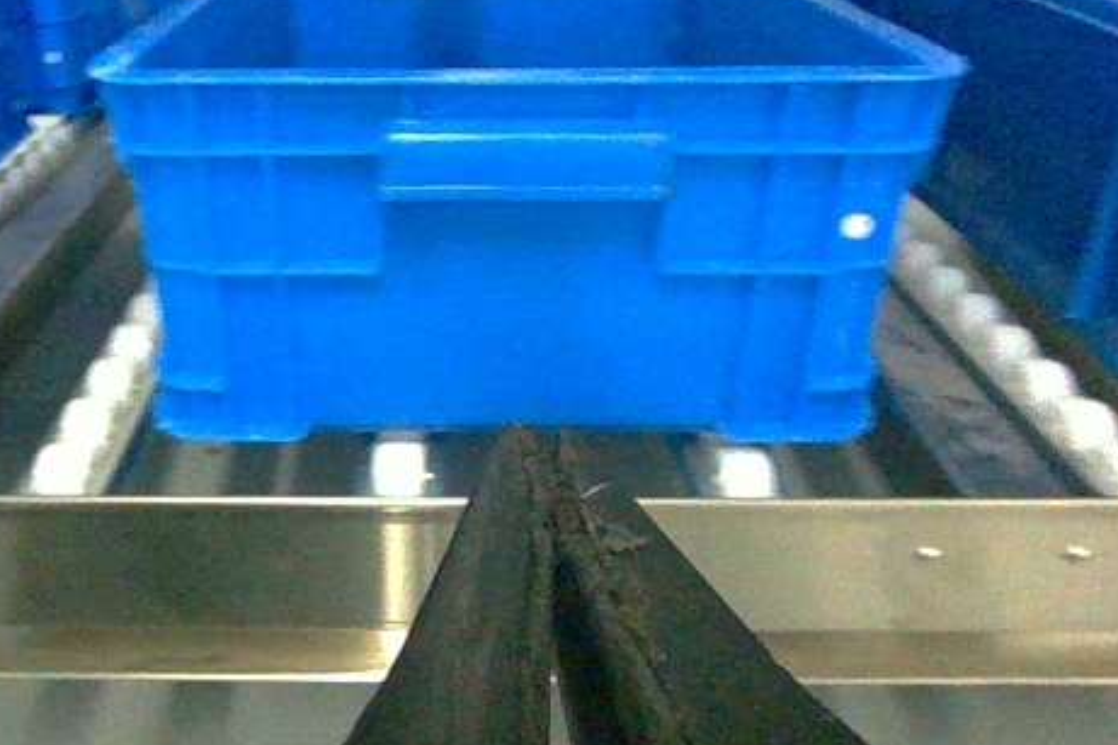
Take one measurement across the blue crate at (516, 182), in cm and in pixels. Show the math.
Physical size ~ 29.6 cm
Opposite edges: (137, 182), (908, 182)
Size in the image = 908 - 137 = 771 px
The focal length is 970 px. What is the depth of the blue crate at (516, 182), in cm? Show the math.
Distance = focal length * physical size / size in the image = 970 * 29.6 / 771 = 37.2 cm
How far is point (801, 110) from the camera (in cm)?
35.3
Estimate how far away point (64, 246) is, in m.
0.64
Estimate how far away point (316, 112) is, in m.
0.36
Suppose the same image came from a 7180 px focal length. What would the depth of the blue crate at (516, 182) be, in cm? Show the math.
Distance = focal length * physical size / size in the image = 7180 * 29.6 / 771 = 275.7 cm
